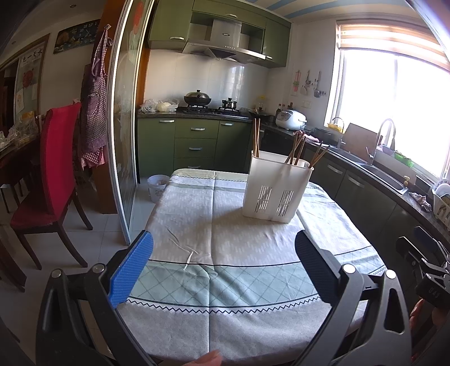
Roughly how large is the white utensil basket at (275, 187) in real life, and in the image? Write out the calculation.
Physical size ≈ 16.5 cm
Edges: (271, 220), (283, 155)
Size in pixels = √((283 − 271)² + (220 − 155)²) = 66 px
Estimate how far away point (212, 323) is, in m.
0.190
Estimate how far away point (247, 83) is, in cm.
218.7
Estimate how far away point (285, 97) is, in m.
2.006
